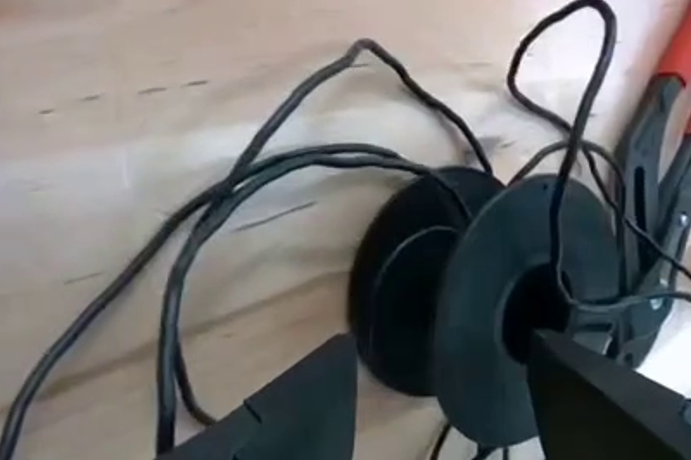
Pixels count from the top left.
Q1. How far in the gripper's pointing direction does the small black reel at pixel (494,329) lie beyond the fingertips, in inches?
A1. 0.8 in

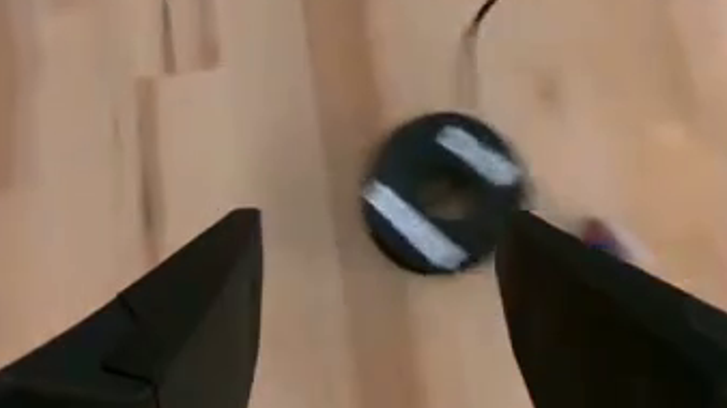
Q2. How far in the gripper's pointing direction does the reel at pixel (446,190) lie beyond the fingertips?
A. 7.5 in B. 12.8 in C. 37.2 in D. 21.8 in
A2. A

